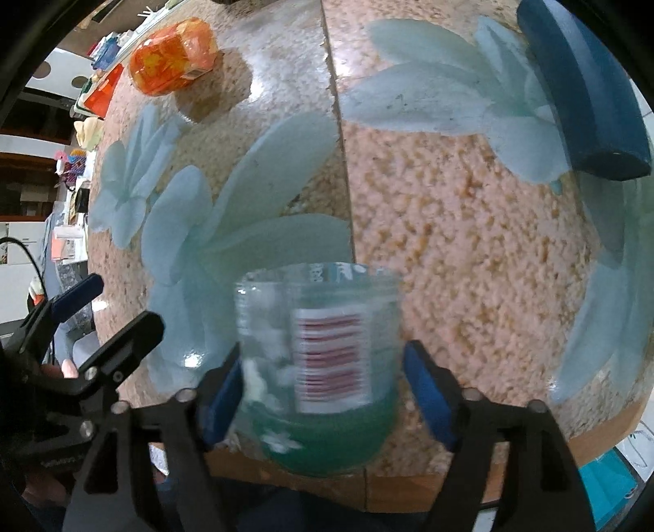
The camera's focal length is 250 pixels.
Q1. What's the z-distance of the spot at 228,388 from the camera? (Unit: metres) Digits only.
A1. 0.081

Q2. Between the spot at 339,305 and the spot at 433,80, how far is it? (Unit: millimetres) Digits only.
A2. 139

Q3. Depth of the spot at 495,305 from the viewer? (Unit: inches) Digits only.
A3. 4.3

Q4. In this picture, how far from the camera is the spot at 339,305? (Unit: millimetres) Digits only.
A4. 74

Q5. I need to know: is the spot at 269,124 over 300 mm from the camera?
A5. No

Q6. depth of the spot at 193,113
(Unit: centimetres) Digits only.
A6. 14.4

